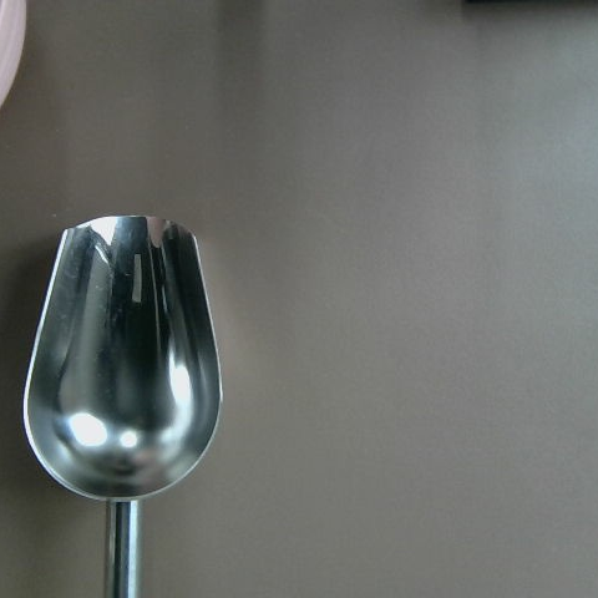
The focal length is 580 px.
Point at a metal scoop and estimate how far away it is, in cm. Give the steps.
Location: (121, 401)
Edge pixels: (27, 385), (216, 425)
Size in the image = √((216 − 27)² + (425 − 385)²) = 193 px
Actual size ≈ 9.7 cm
Distance = focal length × actual size / size in the image = 580 × 9.7 / 193 = 29.2 cm
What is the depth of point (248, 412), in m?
0.338
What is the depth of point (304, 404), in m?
0.340
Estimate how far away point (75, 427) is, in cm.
29.7
